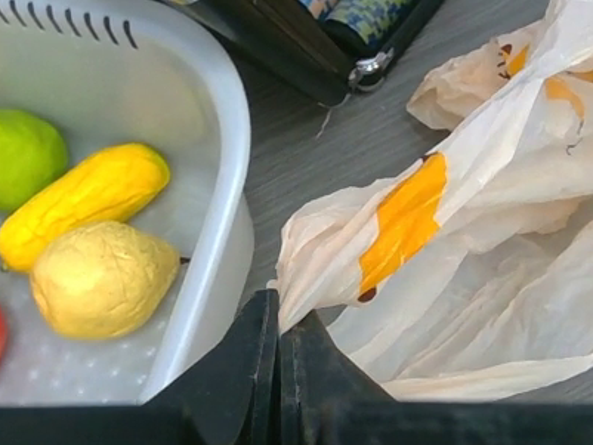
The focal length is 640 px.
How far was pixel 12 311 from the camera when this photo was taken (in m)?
0.427

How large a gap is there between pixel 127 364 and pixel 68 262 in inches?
3.40

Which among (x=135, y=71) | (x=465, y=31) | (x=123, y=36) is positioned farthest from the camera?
(x=465, y=31)

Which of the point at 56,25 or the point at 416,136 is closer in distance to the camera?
the point at 56,25

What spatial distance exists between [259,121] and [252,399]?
1.273 ft

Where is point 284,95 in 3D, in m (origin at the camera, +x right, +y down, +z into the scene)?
(-0.009, -0.092, 0.465)

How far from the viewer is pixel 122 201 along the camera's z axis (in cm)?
41.3

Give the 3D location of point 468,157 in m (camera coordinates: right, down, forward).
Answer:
(0.040, -0.015, 0.148)

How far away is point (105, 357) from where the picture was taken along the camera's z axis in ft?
1.333

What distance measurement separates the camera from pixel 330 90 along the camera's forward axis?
38.1 centimetres

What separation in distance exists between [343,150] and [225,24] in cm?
18.5

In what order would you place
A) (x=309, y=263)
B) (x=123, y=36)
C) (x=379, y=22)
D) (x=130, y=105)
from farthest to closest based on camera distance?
(x=379, y=22) → (x=130, y=105) → (x=123, y=36) → (x=309, y=263)

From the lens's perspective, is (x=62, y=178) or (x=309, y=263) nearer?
(x=309, y=263)

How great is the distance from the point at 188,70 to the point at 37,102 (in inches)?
6.62

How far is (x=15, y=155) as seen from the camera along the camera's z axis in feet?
1.331

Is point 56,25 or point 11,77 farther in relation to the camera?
point 11,77

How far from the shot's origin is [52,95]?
0.418 metres

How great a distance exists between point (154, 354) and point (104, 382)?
0.036 m

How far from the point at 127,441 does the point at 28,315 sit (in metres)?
0.431

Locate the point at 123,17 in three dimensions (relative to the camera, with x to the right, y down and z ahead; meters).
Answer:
(-0.087, -0.103, 0.320)

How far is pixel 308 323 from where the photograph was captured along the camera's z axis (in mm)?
121

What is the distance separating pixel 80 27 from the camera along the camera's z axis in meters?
0.336

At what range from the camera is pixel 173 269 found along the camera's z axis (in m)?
0.400
